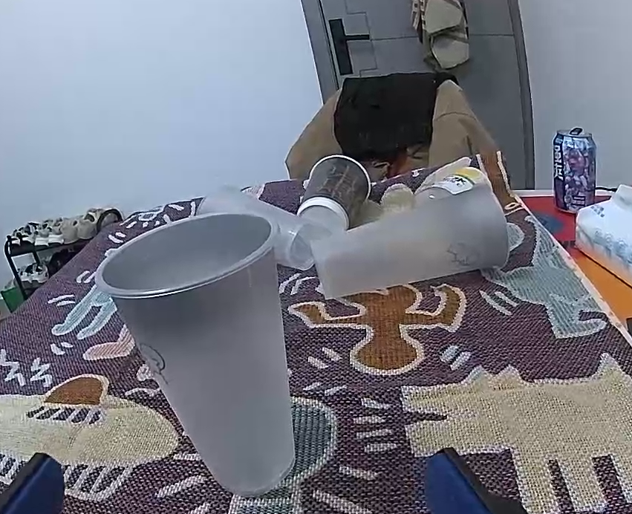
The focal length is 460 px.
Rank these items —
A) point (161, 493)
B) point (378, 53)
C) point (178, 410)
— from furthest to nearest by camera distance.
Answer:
point (378, 53)
point (161, 493)
point (178, 410)

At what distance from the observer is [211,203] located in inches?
22.41

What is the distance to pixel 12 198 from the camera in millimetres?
2065

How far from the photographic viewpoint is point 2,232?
7.042 feet

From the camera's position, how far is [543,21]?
1.414 m

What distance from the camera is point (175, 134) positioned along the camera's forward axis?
1.929 m

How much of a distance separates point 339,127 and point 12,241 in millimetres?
1774

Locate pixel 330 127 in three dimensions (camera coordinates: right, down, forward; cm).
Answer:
(4.8, -35.8, 122.9)

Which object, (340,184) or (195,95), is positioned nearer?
(340,184)

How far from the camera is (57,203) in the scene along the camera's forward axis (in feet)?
6.802

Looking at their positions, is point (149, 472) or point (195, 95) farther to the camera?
point (195, 95)

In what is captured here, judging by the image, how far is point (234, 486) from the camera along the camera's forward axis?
9.61 inches

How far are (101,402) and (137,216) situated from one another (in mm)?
448

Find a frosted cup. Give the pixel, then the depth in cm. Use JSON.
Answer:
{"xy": [414, 248], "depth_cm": 43.2}

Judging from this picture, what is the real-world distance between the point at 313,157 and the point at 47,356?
0.955 meters

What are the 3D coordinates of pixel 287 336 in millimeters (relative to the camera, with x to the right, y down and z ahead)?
(-25, 69, 397)

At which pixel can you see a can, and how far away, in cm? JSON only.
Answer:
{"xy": [575, 170], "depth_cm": 55.5}

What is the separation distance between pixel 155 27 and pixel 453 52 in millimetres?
1226

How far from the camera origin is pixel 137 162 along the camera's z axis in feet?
6.507
